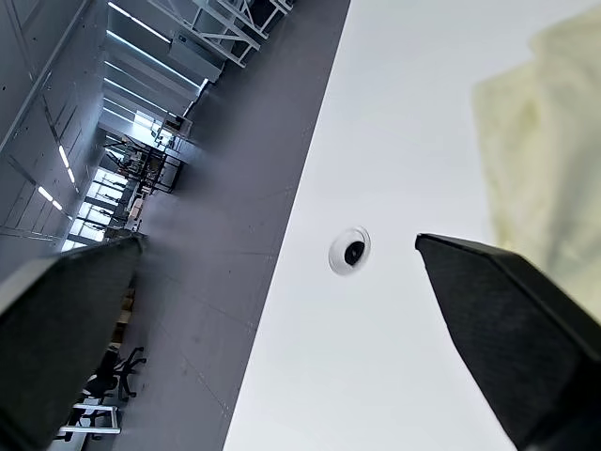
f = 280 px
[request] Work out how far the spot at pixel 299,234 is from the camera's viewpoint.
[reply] 469 millimeters or so.
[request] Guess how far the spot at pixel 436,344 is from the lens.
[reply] Close to 228 millimeters.
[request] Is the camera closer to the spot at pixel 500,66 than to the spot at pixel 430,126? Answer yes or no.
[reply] yes
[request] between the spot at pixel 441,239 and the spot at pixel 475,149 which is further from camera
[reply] Looks like the spot at pixel 475,149.
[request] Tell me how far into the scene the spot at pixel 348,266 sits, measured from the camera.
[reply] Its depth is about 343 millimeters.
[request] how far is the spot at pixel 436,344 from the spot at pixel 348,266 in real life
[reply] It comes to 136 millimeters.
